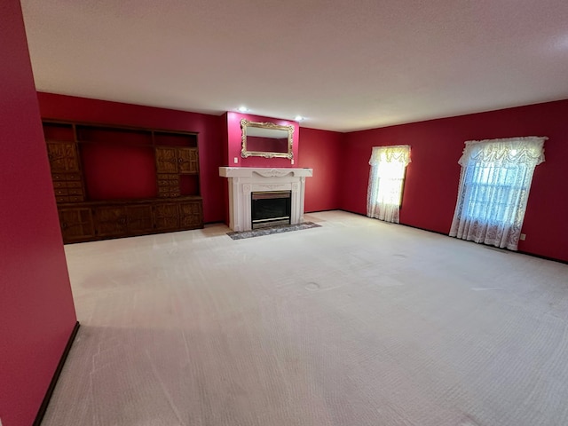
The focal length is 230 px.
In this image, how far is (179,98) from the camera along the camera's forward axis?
3.72m

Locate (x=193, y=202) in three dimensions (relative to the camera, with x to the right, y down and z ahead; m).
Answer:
(-1.95, -0.22, 4.87)

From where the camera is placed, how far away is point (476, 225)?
4.36 m

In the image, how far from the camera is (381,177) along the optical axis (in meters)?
5.98

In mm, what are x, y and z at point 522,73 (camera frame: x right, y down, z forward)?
(2559, -1501, 2420)

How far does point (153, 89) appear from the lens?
3295mm

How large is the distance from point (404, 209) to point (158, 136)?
588 centimetres

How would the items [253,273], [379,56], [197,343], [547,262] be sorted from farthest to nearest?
1. [547,262]
2. [253,273]
3. [379,56]
4. [197,343]

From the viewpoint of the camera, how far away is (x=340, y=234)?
4.77m

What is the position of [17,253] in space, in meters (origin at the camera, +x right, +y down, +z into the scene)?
(-1.45, 0.22, 1.22)

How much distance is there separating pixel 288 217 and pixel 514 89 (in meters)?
4.28

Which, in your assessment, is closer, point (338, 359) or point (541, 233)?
point (338, 359)

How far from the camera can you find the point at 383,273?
3033 mm

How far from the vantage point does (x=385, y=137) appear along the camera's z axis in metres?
5.82

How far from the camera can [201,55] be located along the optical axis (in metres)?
2.23

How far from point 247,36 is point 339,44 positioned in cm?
80

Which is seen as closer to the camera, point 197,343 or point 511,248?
point 197,343

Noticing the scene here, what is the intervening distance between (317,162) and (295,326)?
5.41 m

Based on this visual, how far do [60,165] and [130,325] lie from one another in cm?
350

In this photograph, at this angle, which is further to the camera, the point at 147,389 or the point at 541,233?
the point at 541,233

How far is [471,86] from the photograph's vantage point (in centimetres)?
284

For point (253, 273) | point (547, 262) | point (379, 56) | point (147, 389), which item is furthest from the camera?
point (547, 262)

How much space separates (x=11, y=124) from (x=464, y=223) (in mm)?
6106
